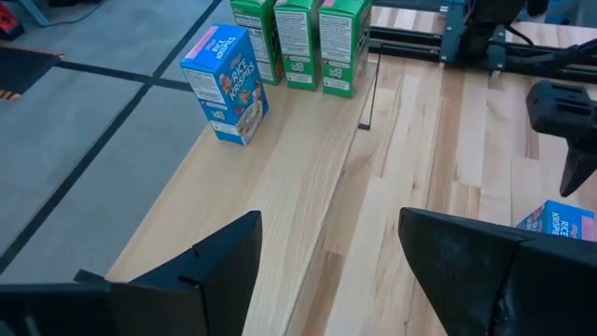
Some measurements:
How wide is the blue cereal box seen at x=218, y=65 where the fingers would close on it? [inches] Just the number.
3.0

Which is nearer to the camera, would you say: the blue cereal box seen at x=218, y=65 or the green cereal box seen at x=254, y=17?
blue cereal box

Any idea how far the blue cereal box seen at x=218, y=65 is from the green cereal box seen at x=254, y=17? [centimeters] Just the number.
10.6

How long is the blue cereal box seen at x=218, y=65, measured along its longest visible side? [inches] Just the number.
4.9

